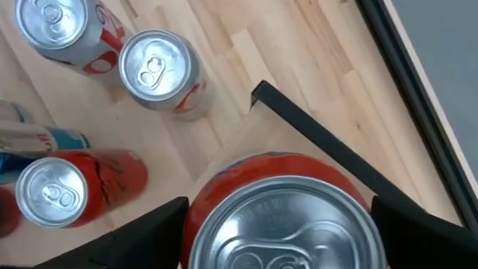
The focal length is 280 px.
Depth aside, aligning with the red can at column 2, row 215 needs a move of 290 mm left and 111 mm down.
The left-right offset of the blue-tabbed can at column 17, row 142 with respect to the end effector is 200 mm left.
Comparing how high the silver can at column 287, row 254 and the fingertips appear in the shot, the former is lower.
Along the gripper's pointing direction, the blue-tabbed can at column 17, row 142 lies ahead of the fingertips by 115 mm.
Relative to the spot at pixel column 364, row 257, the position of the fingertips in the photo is higher.
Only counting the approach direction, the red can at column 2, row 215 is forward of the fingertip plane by 168 mm.
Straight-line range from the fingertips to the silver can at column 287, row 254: 32 mm.
